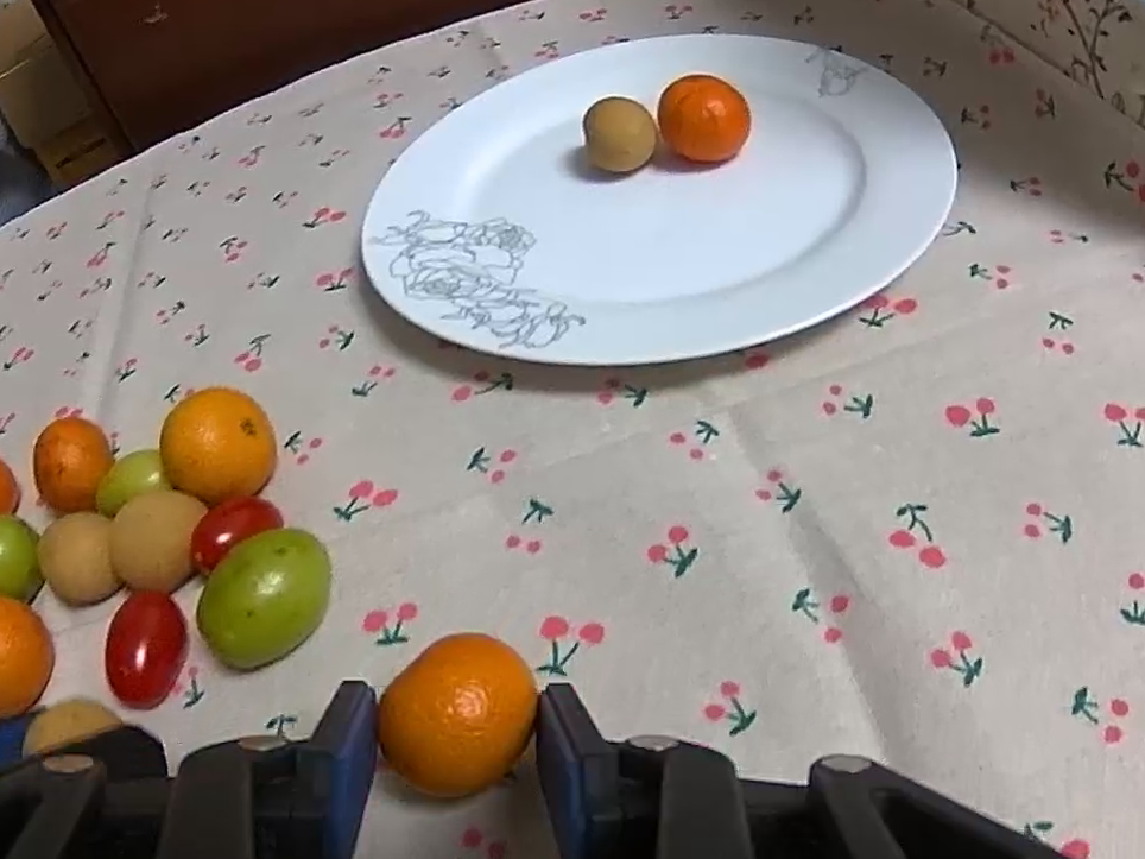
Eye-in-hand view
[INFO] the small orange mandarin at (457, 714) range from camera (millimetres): 137
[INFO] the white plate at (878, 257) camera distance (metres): 0.218
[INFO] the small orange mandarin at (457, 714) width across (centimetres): 2.4
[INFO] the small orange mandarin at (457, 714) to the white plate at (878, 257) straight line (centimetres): 17.4
